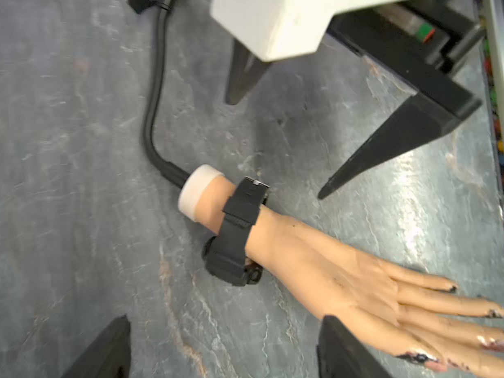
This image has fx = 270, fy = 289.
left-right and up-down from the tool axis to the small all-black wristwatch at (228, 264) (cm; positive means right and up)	[0.7, -6.1]
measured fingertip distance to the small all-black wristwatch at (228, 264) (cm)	11.1
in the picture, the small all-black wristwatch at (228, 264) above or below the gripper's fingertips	above
